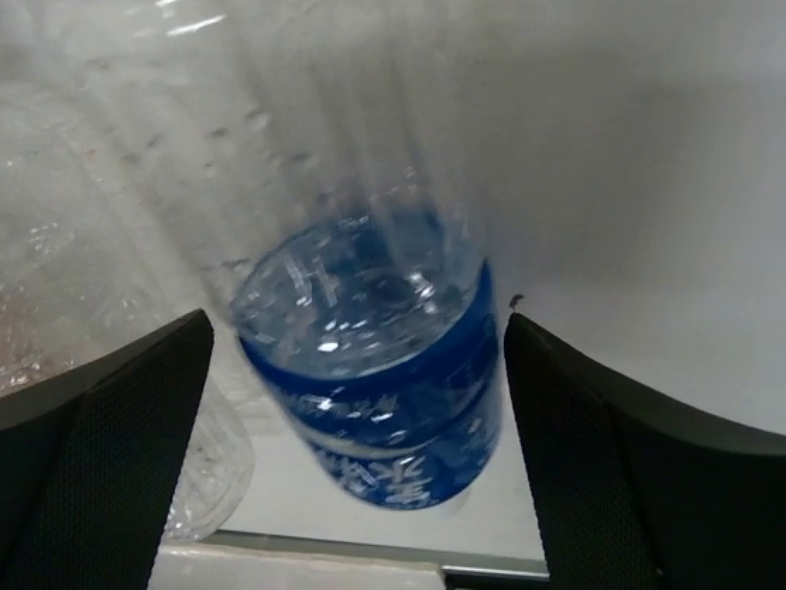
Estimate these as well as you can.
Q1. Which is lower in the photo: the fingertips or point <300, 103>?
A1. The fingertips.

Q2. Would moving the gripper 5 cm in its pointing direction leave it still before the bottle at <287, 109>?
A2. No.

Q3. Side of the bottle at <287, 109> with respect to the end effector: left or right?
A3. Left.

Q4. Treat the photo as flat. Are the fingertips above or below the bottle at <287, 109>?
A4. Below.

